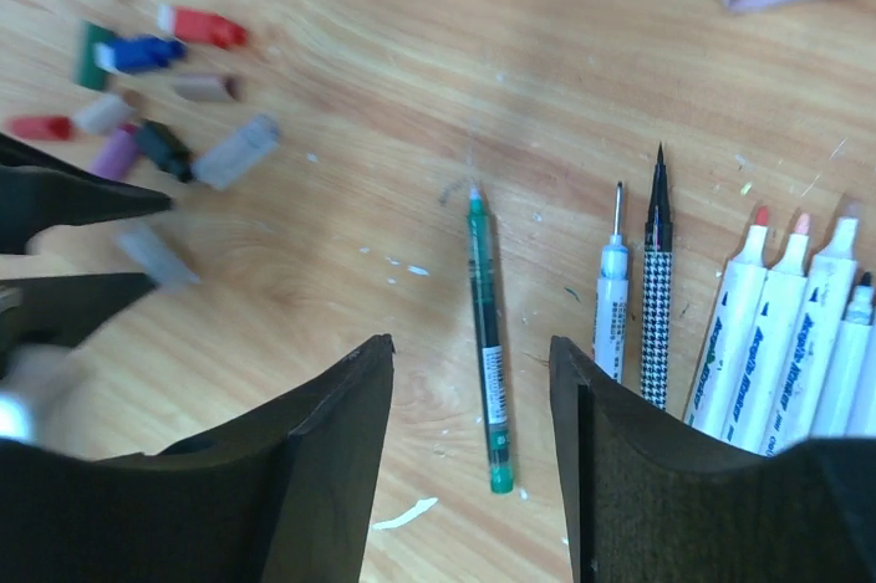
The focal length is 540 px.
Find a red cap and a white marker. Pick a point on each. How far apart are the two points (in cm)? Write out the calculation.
Red cap: pixel (47, 128), depth ≈ 26.3 cm
White marker: pixel (718, 374), depth ≈ 18.2 cm
Gap across the image ≈ 31.7 cm
Depth gap = 26.3 - 18.2 = 8.1 cm
Distance = √(gap across the image² + depth gap²) = √(31.7² + 8.1²) = 32.7 cm
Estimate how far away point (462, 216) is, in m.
0.216
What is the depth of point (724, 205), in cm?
18.8
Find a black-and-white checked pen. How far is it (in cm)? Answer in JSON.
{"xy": [660, 213], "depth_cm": 18.9}
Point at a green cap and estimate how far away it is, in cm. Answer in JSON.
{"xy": [502, 477], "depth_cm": 21.3}
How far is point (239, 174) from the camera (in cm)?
24.2
